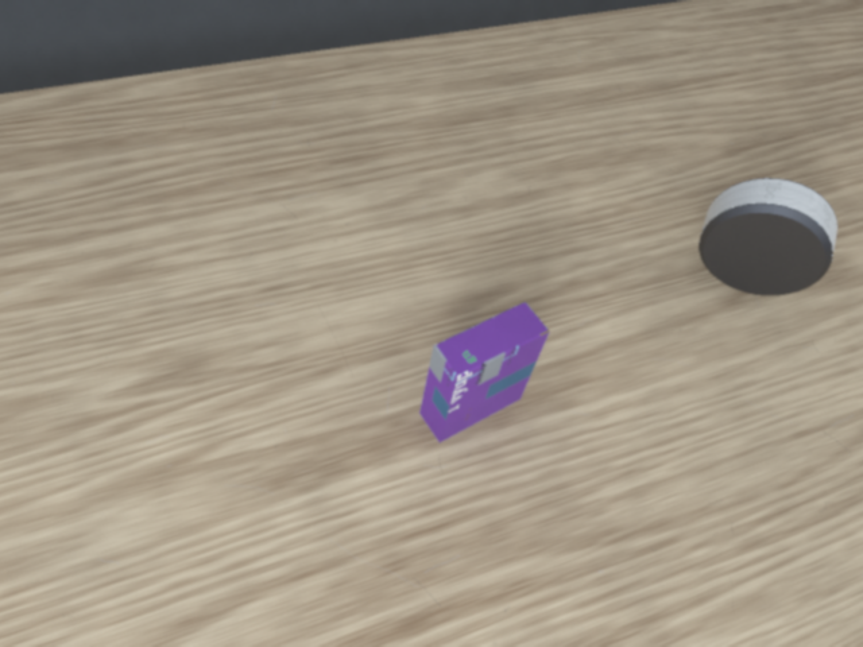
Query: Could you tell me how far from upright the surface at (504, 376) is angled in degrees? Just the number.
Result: 0
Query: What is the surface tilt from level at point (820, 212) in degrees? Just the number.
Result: 25
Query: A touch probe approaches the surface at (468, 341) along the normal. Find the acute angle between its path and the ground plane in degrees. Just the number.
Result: 90
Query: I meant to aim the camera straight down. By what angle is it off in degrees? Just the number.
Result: 35
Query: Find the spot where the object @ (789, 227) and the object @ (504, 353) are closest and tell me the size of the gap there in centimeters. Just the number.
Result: 17.1
